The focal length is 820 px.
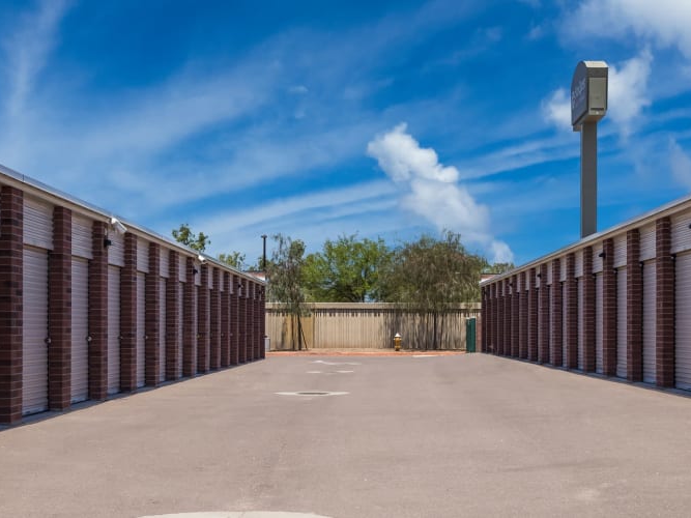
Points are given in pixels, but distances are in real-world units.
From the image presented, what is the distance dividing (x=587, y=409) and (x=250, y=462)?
6777 millimetres

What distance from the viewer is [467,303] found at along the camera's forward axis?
49.5 meters

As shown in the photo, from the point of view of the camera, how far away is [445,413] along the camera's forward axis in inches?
526

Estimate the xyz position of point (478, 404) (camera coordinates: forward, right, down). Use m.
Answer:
(14.80, 2.42, 2.65)

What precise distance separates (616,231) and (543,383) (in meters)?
4.94

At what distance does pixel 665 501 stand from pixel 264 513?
10.9ft

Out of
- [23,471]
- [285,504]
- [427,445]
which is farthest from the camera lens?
[427,445]

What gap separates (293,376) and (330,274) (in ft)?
153

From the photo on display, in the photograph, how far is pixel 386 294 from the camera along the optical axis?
179 feet

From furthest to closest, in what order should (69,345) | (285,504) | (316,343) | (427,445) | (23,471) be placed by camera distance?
(316,343) → (69,345) → (427,445) → (23,471) → (285,504)

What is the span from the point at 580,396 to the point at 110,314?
1012 cm

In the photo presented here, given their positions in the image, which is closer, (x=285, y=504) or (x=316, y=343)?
(x=285, y=504)

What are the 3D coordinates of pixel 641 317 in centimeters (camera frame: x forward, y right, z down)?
(2035, 749, 148)

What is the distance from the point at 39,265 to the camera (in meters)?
14.5

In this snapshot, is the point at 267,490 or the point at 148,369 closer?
the point at 267,490

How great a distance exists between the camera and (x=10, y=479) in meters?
8.02

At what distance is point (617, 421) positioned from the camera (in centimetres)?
1182

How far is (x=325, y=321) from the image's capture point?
1929 inches

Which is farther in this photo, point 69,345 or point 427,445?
point 69,345

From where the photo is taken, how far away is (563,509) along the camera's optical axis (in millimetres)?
6591

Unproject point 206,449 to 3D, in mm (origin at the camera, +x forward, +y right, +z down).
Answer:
(9850, -1653, 2270)

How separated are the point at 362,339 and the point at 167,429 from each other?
123 feet

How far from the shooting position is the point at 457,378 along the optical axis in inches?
879
